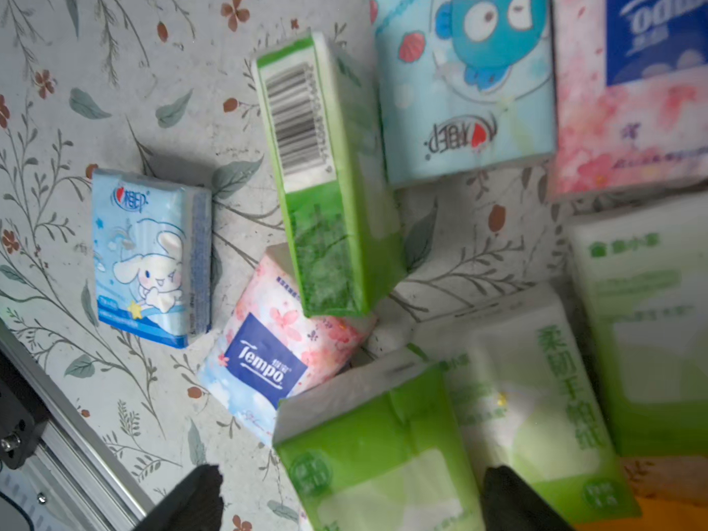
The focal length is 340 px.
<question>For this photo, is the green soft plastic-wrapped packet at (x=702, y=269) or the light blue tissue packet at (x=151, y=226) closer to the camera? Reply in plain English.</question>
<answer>The closer one is the green soft plastic-wrapped packet.</answer>
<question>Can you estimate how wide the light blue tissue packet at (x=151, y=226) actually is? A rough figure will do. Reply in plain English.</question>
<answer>The light blue tissue packet at (x=151, y=226): about 5cm.</answer>
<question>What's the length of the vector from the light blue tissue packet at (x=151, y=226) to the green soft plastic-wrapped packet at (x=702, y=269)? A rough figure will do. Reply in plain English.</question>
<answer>~20cm</answer>
